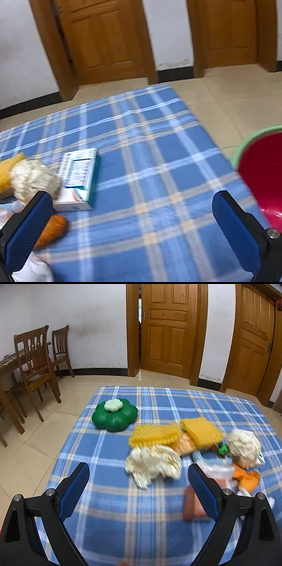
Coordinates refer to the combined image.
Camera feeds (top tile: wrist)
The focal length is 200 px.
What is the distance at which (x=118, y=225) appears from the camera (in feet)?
0.582

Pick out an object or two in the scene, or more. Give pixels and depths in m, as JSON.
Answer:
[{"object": "paper wad", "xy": [33, 176], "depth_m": 0.167}]

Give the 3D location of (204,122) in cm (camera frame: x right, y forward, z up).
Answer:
(36.8, 108.3, 10.7)

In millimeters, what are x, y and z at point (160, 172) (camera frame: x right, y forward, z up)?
(22, 215, -35)

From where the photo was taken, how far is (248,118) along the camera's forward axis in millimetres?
1036

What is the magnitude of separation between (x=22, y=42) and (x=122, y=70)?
1.068 metres

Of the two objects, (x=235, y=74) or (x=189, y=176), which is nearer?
(x=189, y=176)

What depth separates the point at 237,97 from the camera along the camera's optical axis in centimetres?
119.6

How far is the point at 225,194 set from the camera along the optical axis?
0.100 meters

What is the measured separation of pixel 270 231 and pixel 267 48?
7.328 feet

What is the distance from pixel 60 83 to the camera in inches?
67.04

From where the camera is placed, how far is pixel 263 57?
1.694 m

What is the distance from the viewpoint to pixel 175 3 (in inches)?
51.17

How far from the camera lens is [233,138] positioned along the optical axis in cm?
94.9

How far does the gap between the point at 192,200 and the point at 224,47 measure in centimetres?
209.2

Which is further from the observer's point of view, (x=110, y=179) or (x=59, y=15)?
(x=59, y=15)

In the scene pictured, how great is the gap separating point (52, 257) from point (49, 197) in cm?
10.7

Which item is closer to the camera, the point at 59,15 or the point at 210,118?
the point at 210,118
